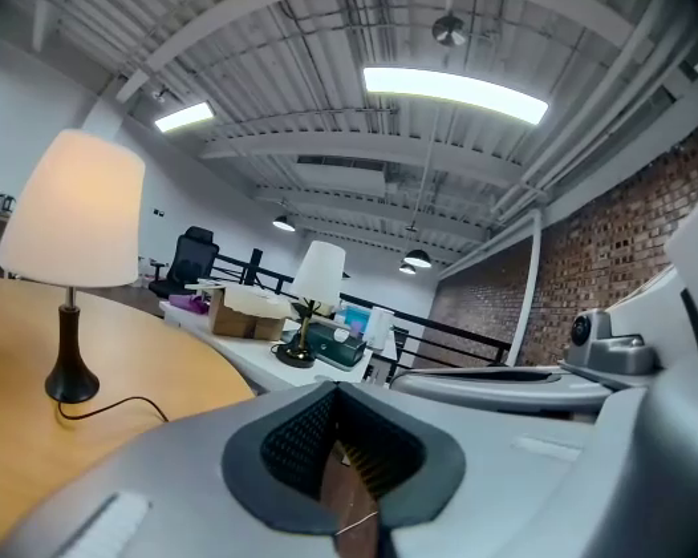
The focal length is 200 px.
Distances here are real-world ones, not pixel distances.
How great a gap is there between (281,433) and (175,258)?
103.17 inches

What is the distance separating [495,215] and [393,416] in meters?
3.419

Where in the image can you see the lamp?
[72, 211]

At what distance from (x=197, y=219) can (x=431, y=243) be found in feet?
17.658

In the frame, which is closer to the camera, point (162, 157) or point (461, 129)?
point (461, 129)

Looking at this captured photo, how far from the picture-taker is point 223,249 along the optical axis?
14.242ft

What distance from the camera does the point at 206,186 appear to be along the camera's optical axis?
3.390 metres

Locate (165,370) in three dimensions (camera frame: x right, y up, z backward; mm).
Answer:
(-388, -195, -304)

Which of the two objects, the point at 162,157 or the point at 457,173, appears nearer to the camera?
the point at 457,173

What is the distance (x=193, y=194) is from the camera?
3173 millimetres

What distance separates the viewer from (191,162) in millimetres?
2882

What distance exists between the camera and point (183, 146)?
2.576 m

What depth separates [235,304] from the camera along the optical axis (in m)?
0.554

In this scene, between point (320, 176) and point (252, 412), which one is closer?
point (252, 412)

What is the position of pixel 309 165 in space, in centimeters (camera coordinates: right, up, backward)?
(-57.8, 175.0, -280.0)

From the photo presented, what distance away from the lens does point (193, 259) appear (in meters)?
1.917

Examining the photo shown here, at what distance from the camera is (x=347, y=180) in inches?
116.68

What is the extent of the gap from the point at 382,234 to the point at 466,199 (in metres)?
2.443
